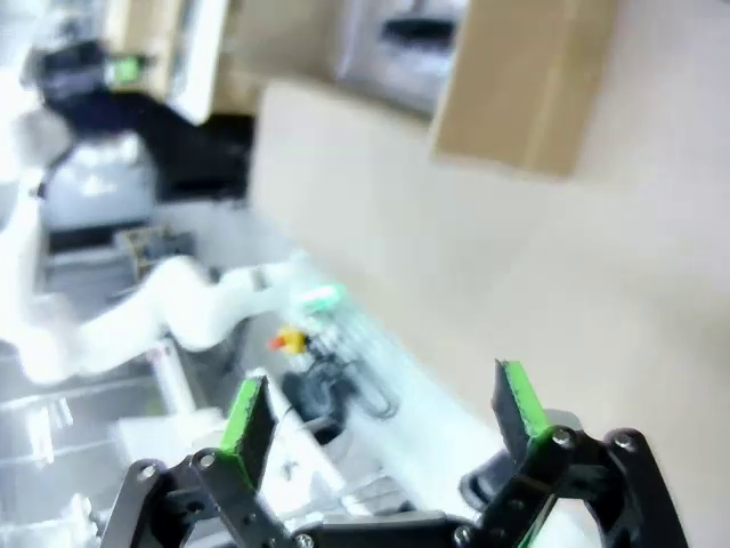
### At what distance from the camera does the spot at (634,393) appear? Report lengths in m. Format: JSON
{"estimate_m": 0.368}

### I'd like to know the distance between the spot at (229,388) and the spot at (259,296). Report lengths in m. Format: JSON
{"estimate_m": 2.762}

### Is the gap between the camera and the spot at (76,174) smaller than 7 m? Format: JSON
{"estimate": true}

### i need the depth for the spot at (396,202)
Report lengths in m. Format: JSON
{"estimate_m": 0.610}

